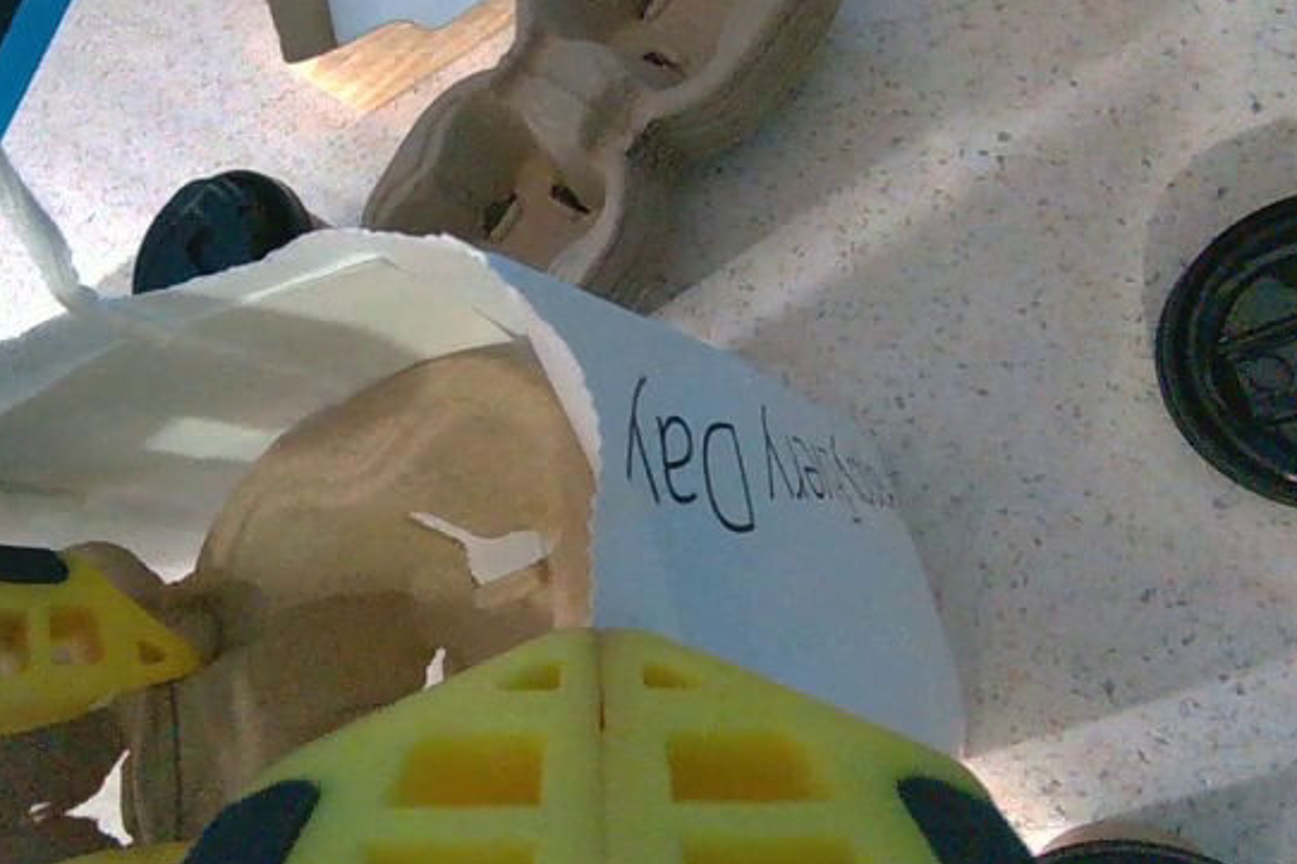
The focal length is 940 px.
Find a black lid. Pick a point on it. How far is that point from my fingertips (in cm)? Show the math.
Where the fingertips would meet: pixel (603, 678), depth ≈ 9.3 cm
Black lid: pixel (1252, 338), depth ≈ 27.4 cm
Ahead = object depth − fingertip depth = 27.4 − 9.3 = 18.1 cm
Right of the fingertips ≈ 19.5 cm
Down from the fingertips ≈ -3.2 cm
Straight-line distance = √(ahead² + right² + down²) = √(18.1² + 19.5² + (-3.2)²) = 26.8 cm
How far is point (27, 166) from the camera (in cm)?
62.0
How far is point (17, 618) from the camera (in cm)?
15.4
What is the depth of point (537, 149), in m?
0.366
